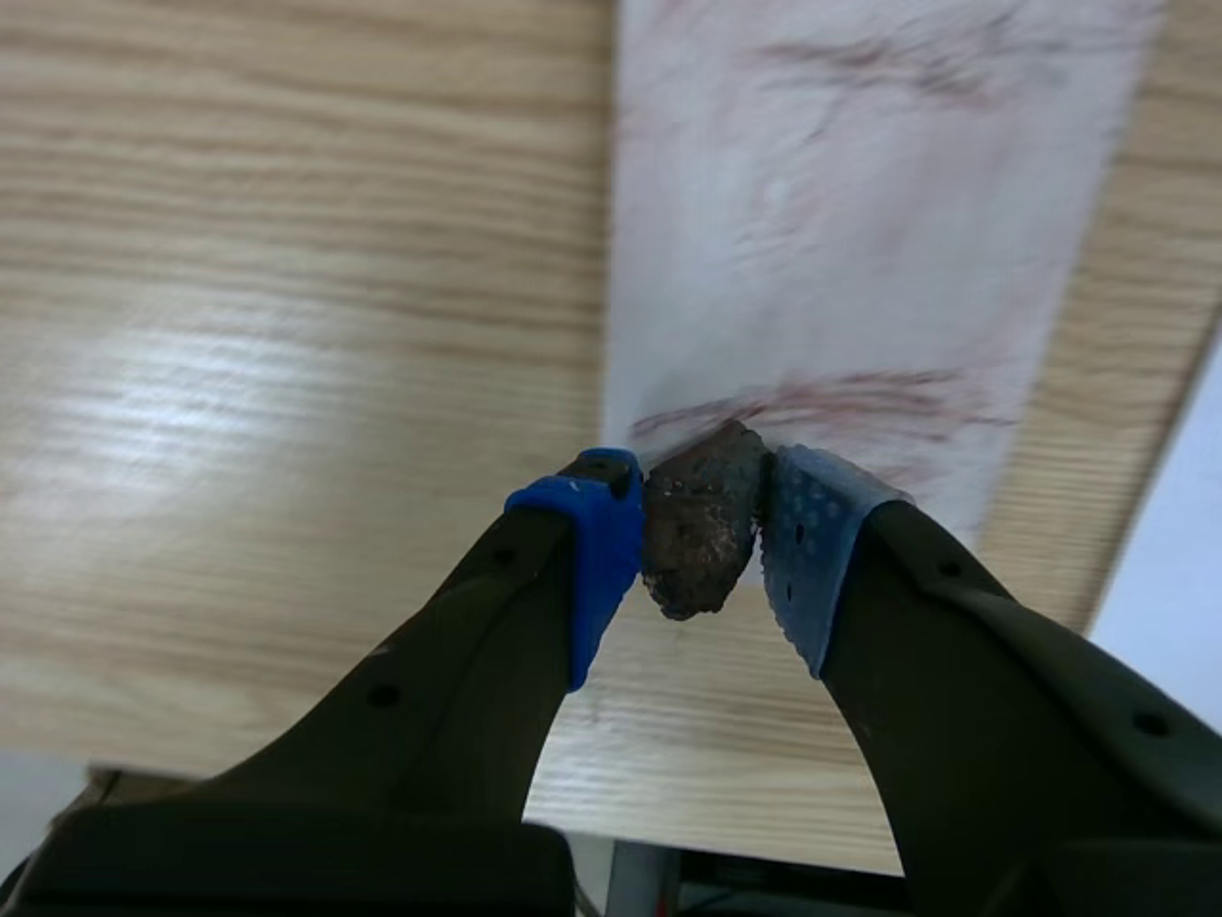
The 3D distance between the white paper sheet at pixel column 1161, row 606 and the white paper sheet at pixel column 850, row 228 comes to 9.6 centimeters.
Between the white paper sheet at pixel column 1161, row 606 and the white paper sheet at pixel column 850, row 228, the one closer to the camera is the white paper sheet at pixel column 850, row 228.
